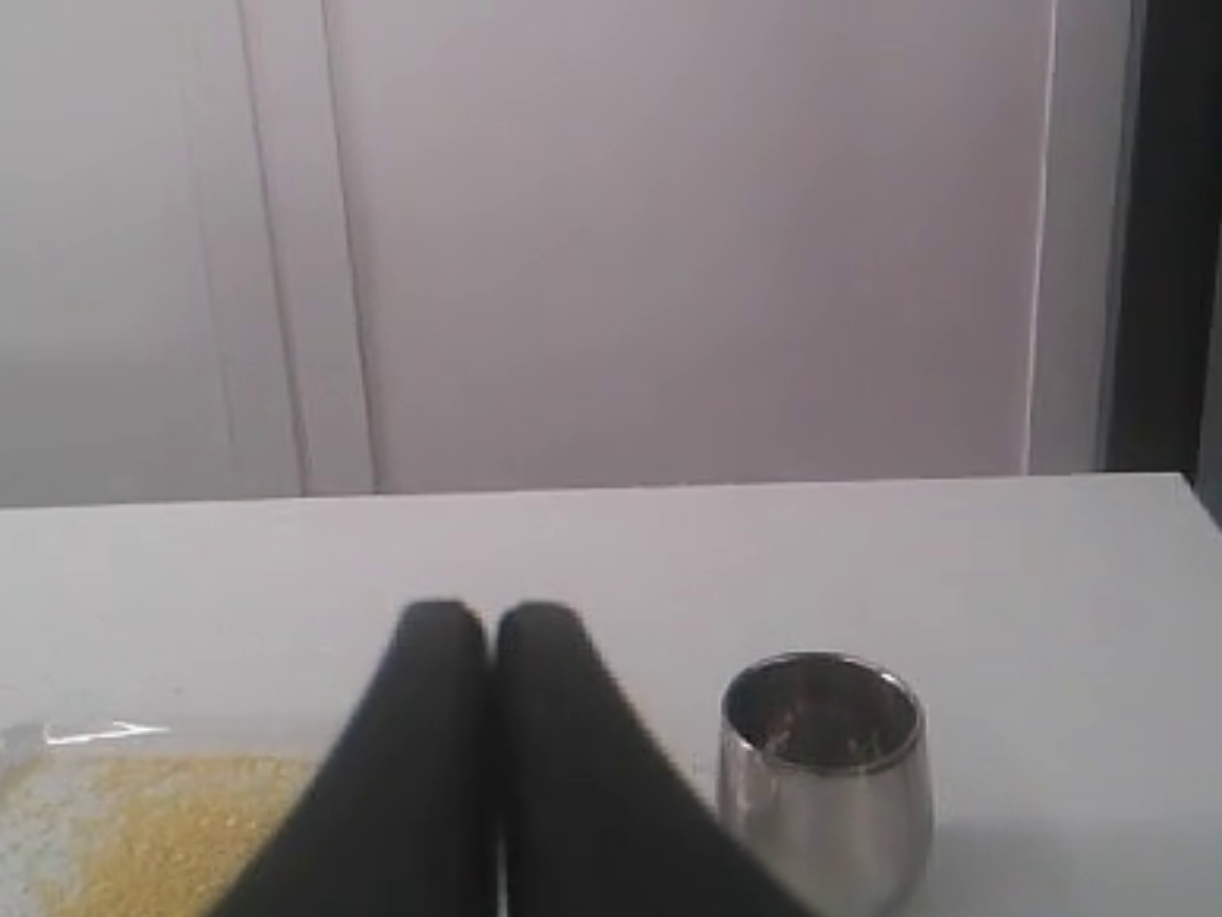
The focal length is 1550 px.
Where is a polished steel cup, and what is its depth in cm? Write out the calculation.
Location: (826, 792)
Endpoints: (719, 792), (930, 792)
Size in pixels = 930 - 719 = 211 px
Physical size ≈ 7.2 cm
Distance = focal length * physical size / size in pixels = 1550 * 7.2 / 211 = 52.9 cm
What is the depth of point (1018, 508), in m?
0.824
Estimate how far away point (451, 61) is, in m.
1.214
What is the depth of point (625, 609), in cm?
76.6
